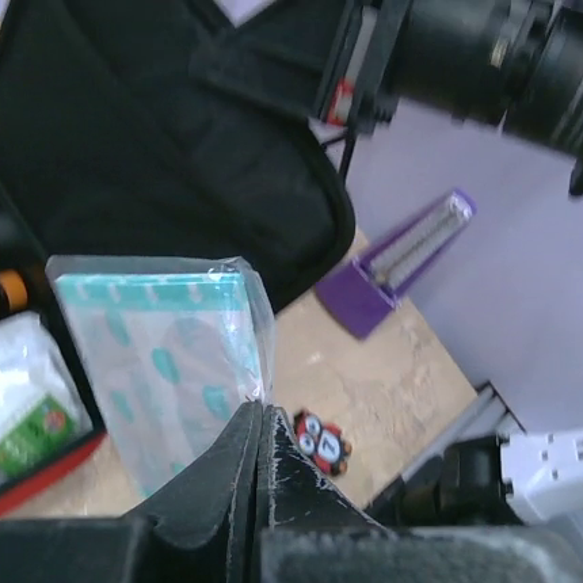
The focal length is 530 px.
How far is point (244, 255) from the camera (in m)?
0.302
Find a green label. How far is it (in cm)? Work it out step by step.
Position in the image: (46, 427)
Edges: (17, 424), (48, 456)
Span in the image = sqrt((48 - 17)^2 + (456 - 424)^2) = 45 px
Real span ≈ 3.1 cm
Distance from the camera = focal length * real span / span in the image = 530 * 3.1 / 45 = 36.5 cm
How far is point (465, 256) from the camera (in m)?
0.744
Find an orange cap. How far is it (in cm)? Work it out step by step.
Position in the image: (14, 285)
Edges: (4, 271), (24, 308)
Span in the image = sqrt((24 - 4)^2 + (308 - 271)^2) = 42 px
Real span ≈ 3.2 cm
Distance from the camera = focal length * real span / span in the image = 530 * 3.2 / 42 = 40.4 cm
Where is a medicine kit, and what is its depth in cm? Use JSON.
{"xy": [113, 156], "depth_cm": 31.8}
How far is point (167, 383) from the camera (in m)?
0.148
